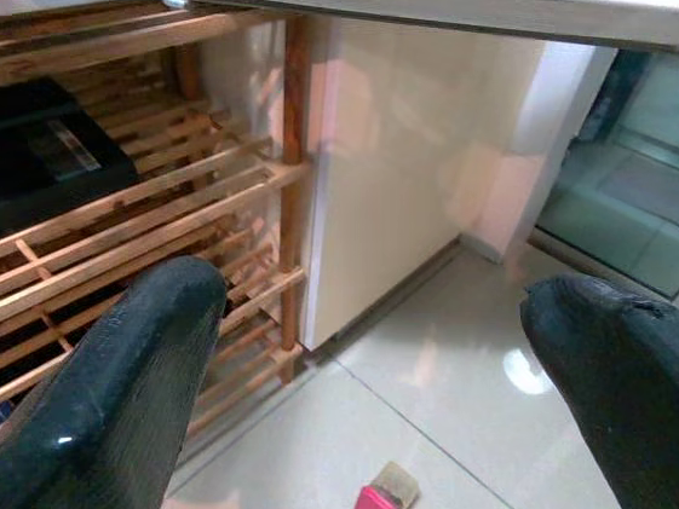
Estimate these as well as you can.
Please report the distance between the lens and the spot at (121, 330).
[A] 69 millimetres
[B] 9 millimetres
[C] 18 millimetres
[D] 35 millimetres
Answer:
A
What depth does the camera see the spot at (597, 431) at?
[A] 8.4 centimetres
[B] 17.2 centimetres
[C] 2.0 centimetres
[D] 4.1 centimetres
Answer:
A
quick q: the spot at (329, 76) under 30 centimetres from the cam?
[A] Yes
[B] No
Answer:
B
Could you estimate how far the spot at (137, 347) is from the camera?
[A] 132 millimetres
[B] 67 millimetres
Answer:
B
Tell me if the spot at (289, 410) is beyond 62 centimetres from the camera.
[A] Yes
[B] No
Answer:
A
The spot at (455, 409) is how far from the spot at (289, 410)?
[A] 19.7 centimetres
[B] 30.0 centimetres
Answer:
B
